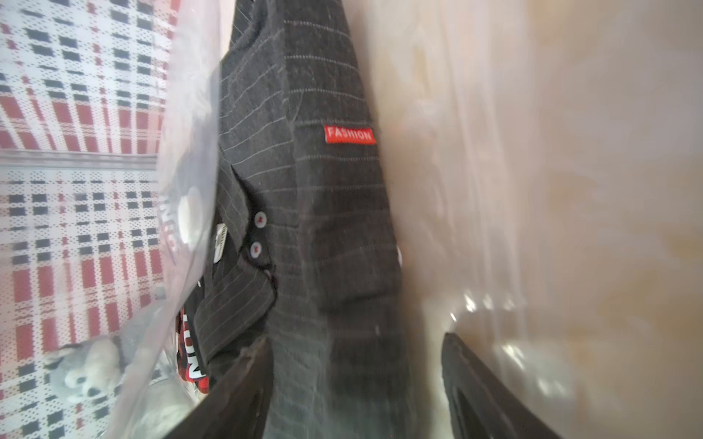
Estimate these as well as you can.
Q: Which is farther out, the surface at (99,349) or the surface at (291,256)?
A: The surface at (99,349), I'd say.
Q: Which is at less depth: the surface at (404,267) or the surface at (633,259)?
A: The nearer one is the surface at (633,259).
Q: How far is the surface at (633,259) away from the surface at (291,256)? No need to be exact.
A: Roughly 0.13 m in a straight line.
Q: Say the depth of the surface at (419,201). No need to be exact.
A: The surface at (419,201) sits about 0.11 m away.
